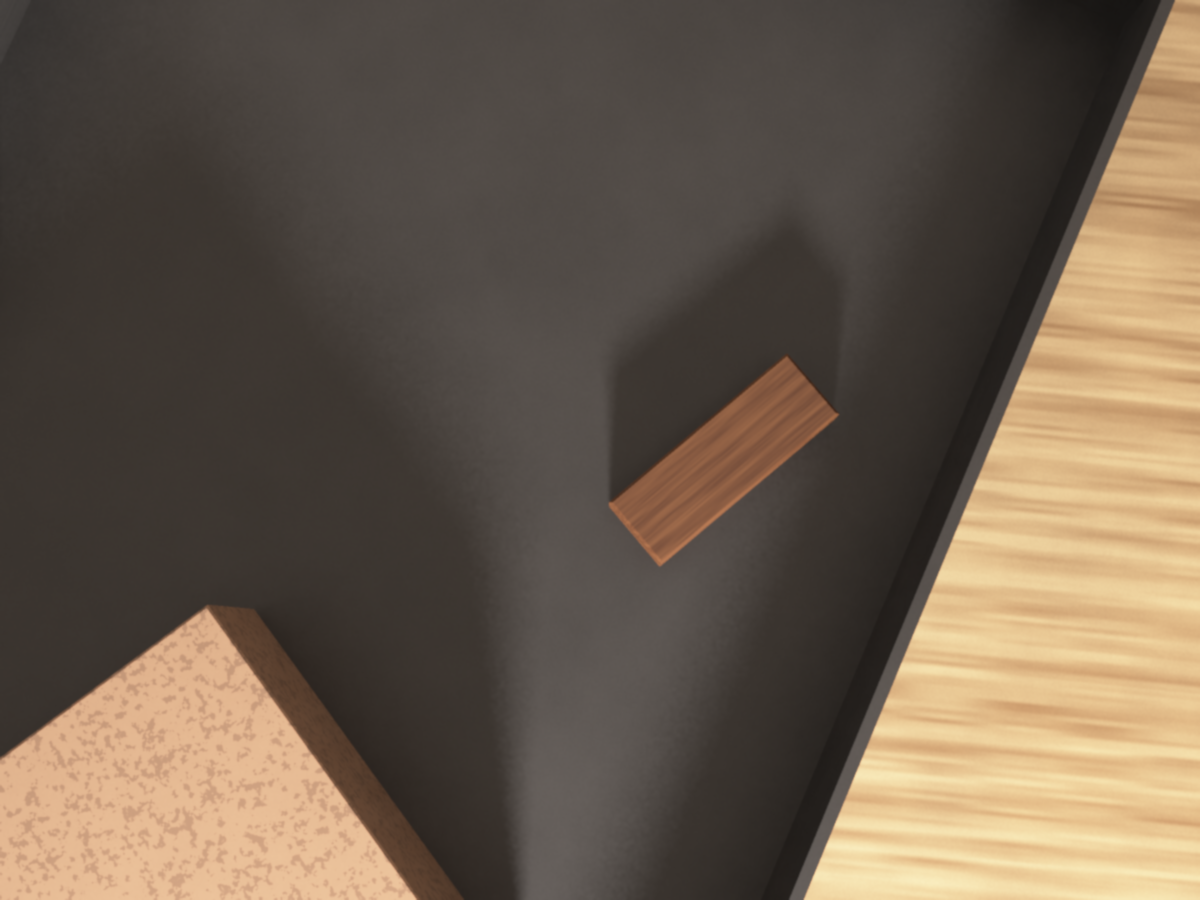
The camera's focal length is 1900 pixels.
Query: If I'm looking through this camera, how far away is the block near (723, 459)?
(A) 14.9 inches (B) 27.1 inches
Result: B
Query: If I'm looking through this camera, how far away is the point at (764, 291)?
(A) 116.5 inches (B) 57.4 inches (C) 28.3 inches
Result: C
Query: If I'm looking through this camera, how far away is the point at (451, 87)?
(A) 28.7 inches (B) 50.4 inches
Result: A
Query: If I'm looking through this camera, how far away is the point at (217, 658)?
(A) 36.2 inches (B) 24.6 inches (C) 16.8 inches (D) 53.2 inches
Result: B
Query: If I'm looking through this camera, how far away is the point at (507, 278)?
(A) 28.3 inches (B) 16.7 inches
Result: A
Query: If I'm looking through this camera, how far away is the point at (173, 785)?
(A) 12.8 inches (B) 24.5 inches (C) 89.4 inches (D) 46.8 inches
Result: B
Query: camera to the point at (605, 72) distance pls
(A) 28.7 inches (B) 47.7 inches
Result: A
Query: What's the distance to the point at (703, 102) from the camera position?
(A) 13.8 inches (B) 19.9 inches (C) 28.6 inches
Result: C
